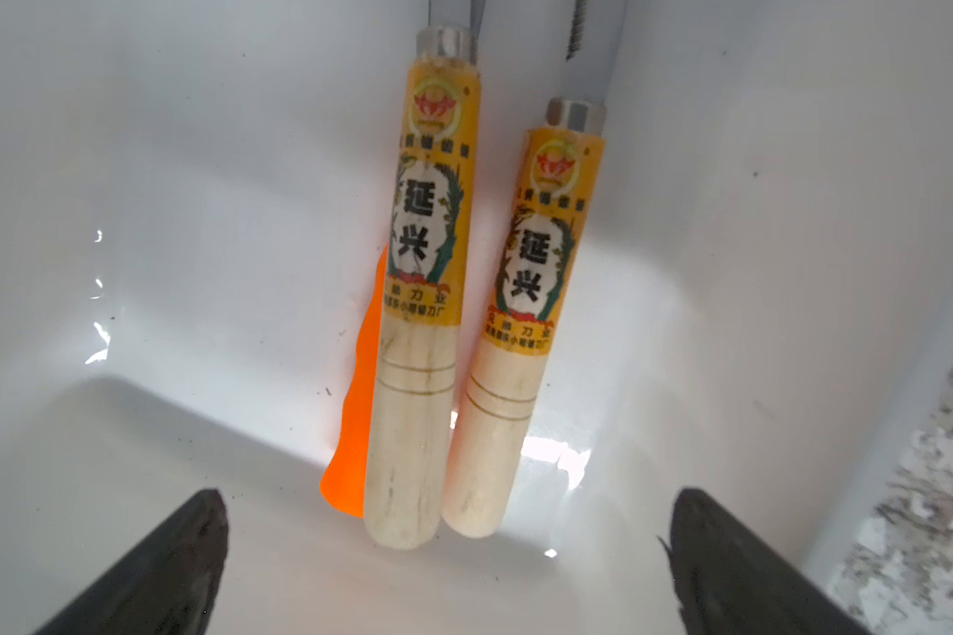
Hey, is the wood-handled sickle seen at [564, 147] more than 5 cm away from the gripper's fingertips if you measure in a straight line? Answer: yes
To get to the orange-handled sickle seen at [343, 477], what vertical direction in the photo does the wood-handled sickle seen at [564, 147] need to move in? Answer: down
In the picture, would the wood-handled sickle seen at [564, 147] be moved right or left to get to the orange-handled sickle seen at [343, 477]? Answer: left
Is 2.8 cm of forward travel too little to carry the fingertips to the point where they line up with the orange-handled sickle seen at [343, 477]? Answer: yes
